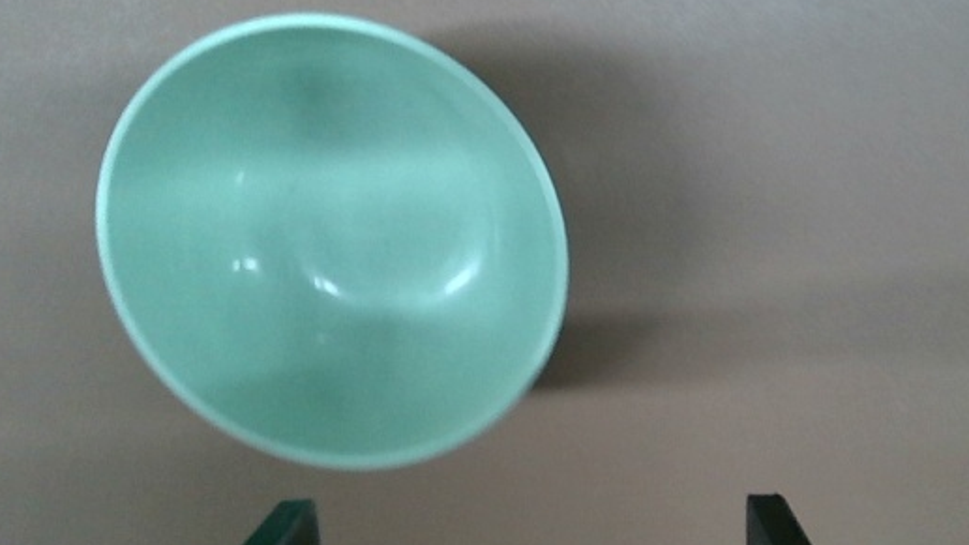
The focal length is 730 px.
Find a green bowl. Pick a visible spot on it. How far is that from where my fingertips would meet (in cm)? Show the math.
Where the fingertips would meet: pixel (536, 506), depth ≈ 16.4 cm
Green bowl: pixel (327, 240), depth ≈ 25.8 cm
Forward = object depth − fingertip depth = 25.8 − 16.4 = 9.4 cm
Right of the fingertips ≈ -8.1 cm
Down from the fingertips ≈ -6.0 cm
Distance = √(forward² + right² + down²) = √(9.4² + (-8.1)² + (-6.0)²) = 13.8 cm
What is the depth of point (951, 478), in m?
0.281
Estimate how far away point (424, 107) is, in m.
0.237
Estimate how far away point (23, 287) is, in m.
0.273
